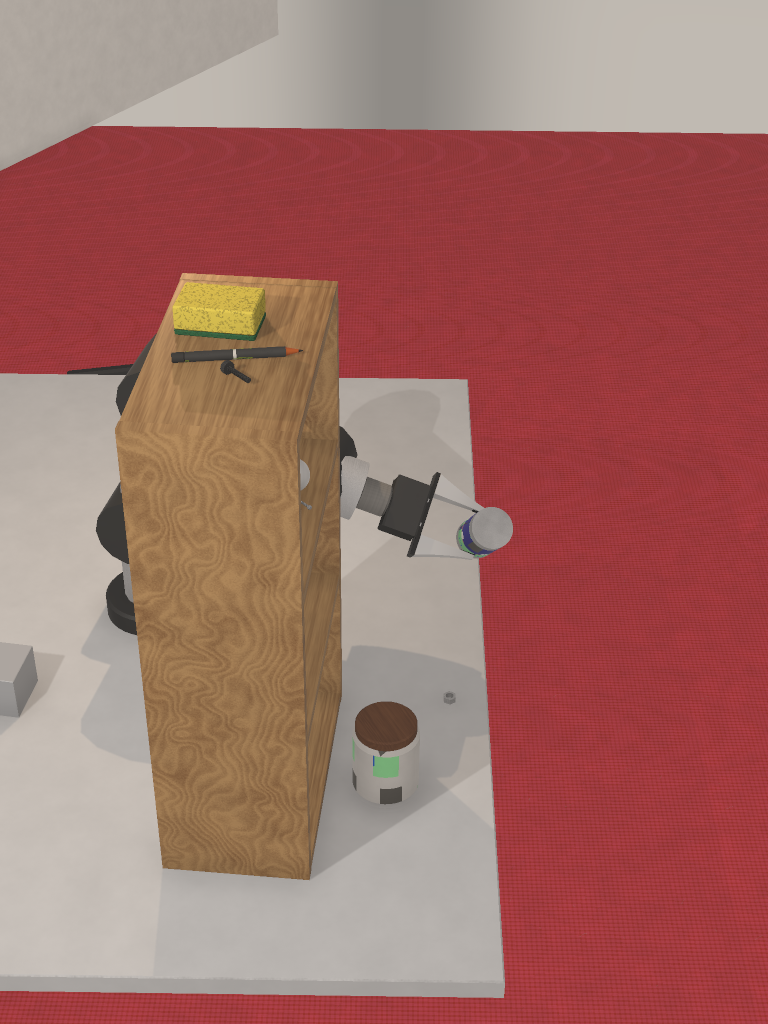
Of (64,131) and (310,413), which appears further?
(64,131)

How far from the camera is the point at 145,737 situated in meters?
2.10

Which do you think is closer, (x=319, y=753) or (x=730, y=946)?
(x=319, y=753)

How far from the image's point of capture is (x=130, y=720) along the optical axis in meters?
2.12

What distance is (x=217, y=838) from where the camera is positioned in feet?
6.15

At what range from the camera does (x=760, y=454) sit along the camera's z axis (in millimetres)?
4335

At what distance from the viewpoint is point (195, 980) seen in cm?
178.9

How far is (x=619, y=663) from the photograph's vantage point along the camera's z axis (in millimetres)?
3632

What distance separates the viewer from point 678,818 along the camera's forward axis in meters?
3.25

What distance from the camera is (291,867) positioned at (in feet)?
6.21

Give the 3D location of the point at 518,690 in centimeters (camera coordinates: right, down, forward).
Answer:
(30.2, 40.1, 355.6)

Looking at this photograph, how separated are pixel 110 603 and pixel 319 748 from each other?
0.41 meters

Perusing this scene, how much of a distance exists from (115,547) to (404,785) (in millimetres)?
533

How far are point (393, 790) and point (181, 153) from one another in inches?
172.55

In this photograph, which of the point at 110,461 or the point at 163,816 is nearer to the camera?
the point at 163,816

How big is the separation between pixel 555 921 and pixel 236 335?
172.6 cm

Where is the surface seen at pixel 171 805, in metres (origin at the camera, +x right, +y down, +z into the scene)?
(-0.248, 0.343, 1.850)
